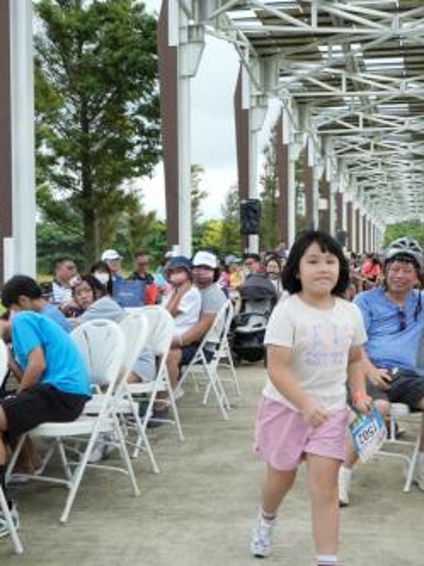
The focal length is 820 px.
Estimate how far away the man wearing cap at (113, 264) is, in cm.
1000.0
